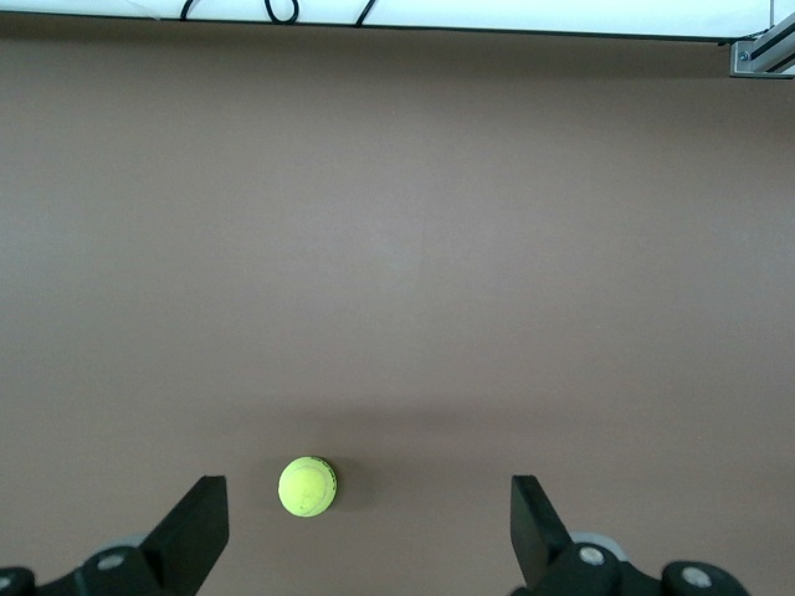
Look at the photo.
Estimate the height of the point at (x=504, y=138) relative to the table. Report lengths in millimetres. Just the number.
0
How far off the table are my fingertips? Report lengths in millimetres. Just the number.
431
